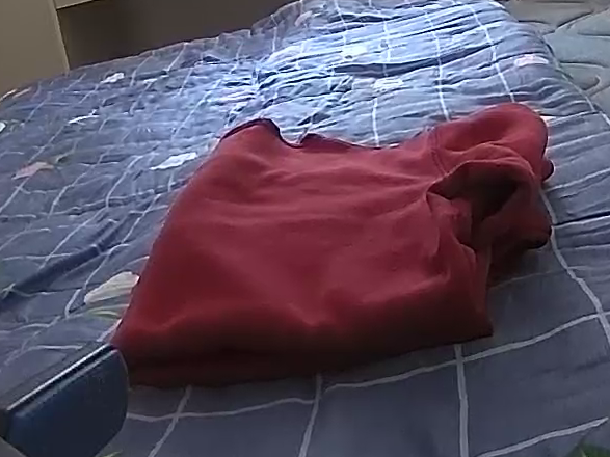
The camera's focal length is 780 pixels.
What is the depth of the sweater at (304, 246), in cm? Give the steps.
Actual size ≈ 22.5 cm
Opposite edges: (148, 256), (549, 232)
Size in pixels = √((549 - 148)² + (256 - 232)²) = 402 px
Depth = focal length × actual size / size in pixels = 780 × 22.5 / 402 = 43.7 cm
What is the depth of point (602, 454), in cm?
27.7
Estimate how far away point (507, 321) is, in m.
0.378
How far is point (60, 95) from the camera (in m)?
1.386
